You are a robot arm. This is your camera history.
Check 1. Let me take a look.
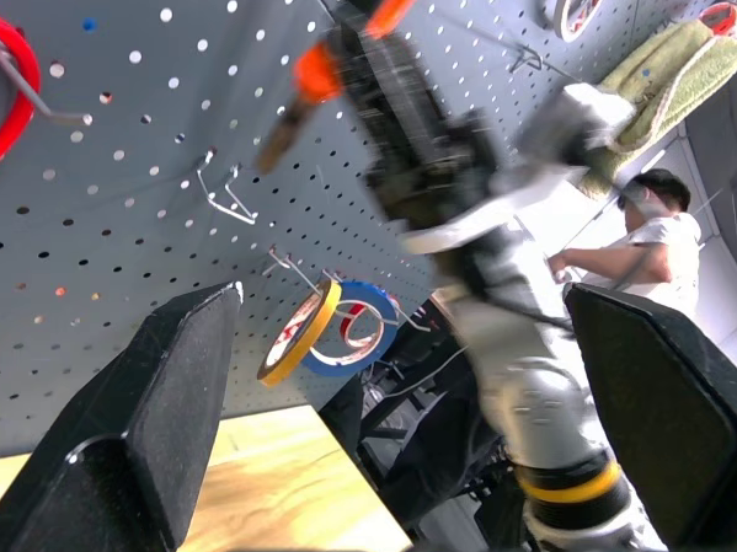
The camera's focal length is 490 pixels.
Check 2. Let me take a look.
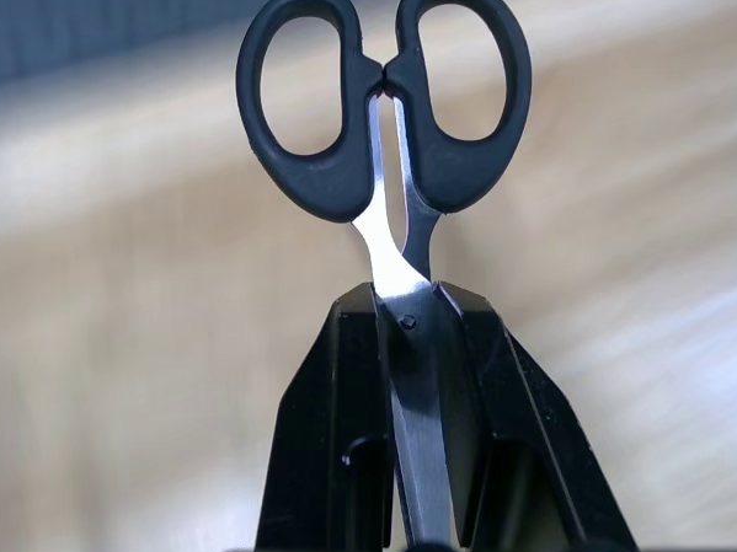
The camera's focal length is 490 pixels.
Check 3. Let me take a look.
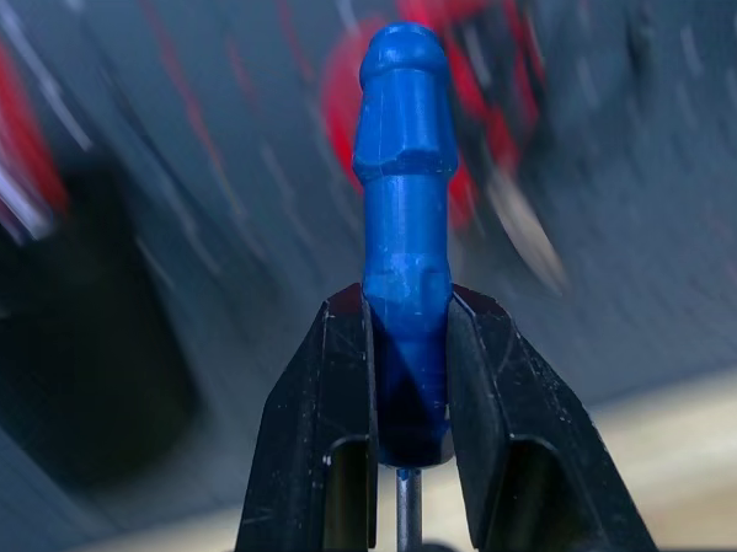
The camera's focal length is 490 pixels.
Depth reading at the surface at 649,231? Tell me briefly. 26.4 cm, roughly.
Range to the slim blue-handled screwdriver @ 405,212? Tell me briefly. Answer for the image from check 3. Around 9.5 cm.
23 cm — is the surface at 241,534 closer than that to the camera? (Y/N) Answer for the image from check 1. N.
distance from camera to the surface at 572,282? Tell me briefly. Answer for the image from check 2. Around 18.2 cm.
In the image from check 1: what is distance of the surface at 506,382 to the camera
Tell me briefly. 26.2 cm or so.
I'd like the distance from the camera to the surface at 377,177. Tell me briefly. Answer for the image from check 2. Estimated at 9.9 cm.
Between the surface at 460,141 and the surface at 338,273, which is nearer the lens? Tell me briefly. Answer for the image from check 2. That would be the surface at 460,141.
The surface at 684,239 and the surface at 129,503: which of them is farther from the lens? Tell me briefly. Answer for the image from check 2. My answer is the surface at 684,239.
